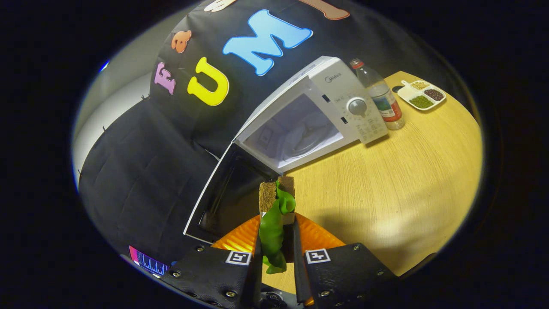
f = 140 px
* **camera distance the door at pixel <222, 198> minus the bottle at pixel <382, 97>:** 10.5 cm
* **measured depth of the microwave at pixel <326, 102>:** 26.8 cm
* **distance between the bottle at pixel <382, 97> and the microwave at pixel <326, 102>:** 13.1 cm
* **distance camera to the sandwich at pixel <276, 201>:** 11.8 cm
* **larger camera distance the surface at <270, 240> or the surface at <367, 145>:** the surface at <367, 145>
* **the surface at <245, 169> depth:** 40.7 cm
